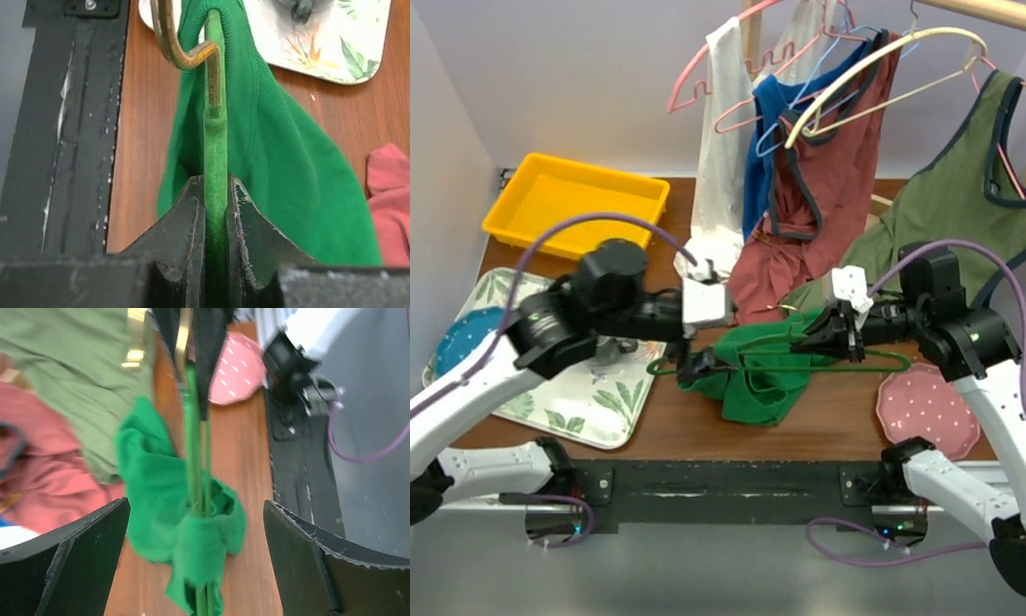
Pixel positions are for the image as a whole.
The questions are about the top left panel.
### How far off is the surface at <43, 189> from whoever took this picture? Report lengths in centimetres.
44.1 cm

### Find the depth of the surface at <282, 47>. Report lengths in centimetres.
50.7 cm

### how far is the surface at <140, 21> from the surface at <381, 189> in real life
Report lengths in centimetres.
35.1 cm

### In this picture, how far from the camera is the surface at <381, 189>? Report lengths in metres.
0.436 m

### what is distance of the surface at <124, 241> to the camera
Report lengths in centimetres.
43.0 cm

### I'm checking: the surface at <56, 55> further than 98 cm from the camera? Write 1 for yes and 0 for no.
0

